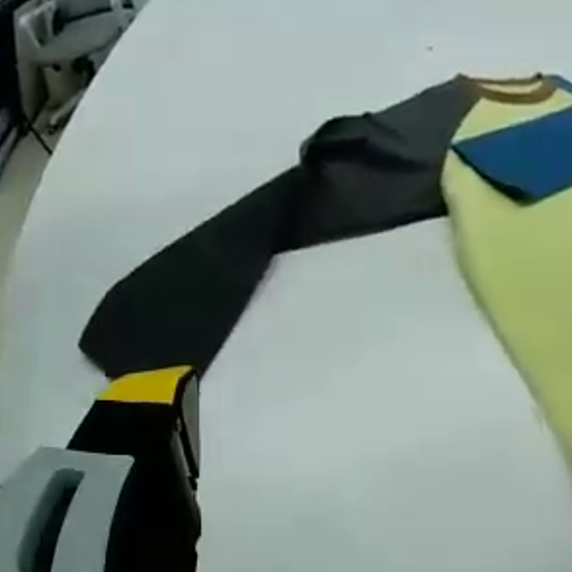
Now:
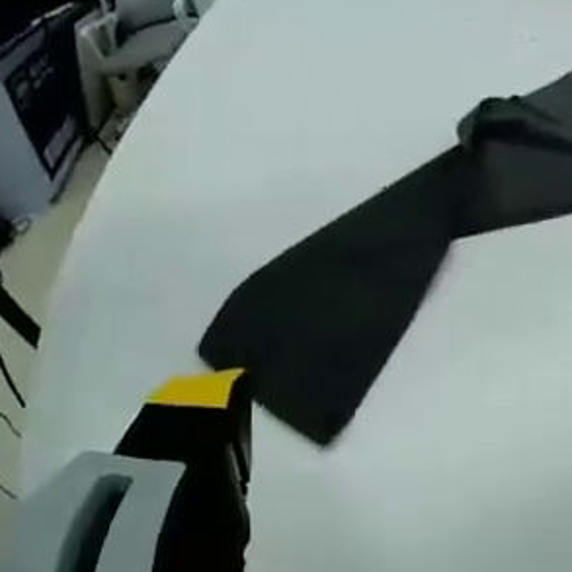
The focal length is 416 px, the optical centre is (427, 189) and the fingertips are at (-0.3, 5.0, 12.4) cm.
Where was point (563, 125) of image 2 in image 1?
[405, 143]
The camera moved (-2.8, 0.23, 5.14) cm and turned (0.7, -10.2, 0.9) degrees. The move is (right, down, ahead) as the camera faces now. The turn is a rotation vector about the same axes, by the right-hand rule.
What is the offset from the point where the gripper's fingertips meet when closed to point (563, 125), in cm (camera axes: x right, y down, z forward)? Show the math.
Same point in image 1: (405, 143)
Lens distortion: too large to triangulate
Depth by eye ~ 32.7 cm
Right of the camera ~ 11.2 cm
Down from the camera ~ -5.2 cm
From the fingertips = (right, down, depth) - fingertips = (11.2, -5.2, 32.7) - (-0.3, 5.0, 12.4) = (11.5, -10.2, 20.3) cm
Between the fingers? no
